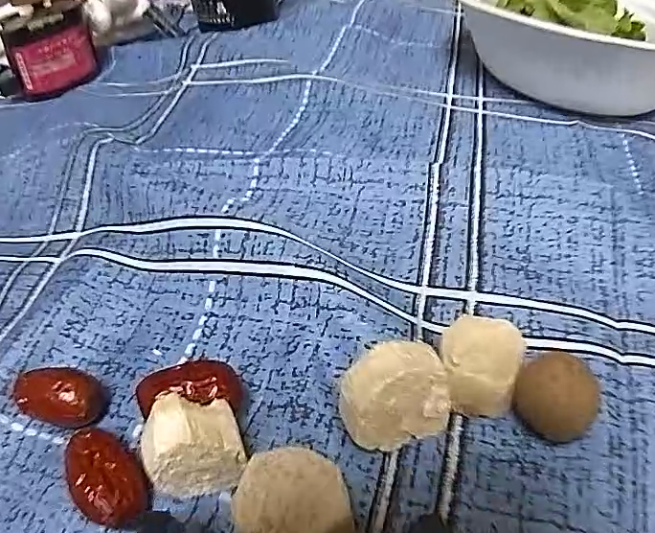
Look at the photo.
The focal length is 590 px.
how far away is the rough beige chunk near <293, 517> from pixel <337, 353>
A rough figure will do. Tell me briefly. Around 2 in, point to point.
Any idea how far pixel <234, 465> is from pixel <508, 386>? A rough figure will do. Tell me briefly. Approximately 3 in.
Which lies at a shorter distance from the camera: the rough beige chunk near <293, 517> or pixel <508, 386>? Answer in a sentence. It's the rough beige chunk near <293, 517>.
For my depth test, please say which of pixel <337, 353> and pixel <160, 493> is the farther object. Answer in a sentence. My answer is pixel <337, 353>.
What's the camera's distance to pixel <144, 257>? A rough figure will do. Answer in a sentence. The depth is 8 in.
From this vantage point, how far off is pixel <427, 387>? A rough figure will do. Answer in a sentence. Its depth is about 5 in.
How far away from the viewer does pixel <234, 465> sit? A rough figure will do. Answer in a sentence. It's roughly 5 in from the lens.
